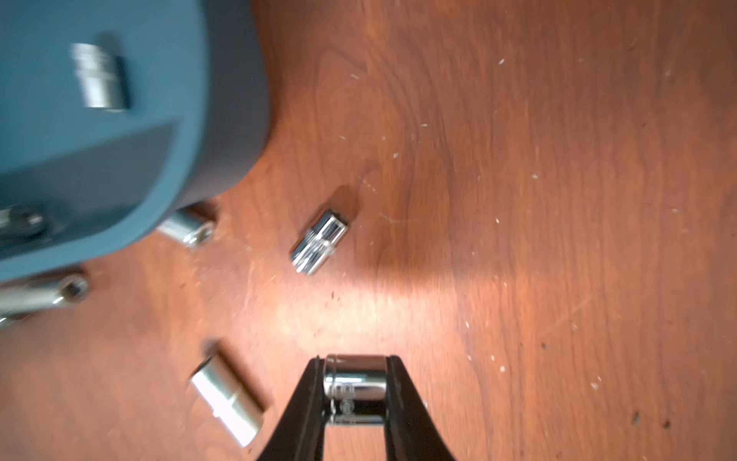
Question: Which one's nearer, the spot at (176,439) or the spot at (189,129)?
Answer: the spot at (189,129)

Question: How far away does the spot at (492,62) sit from the point where this was shot? No need to be exact. Don't use digits.
Answer: eleven centimetres

Question: Estimate how far from the lens the short chrome socket near (356,385) is. No need to be exact. Don't use digits.
Answer: eight centimetres

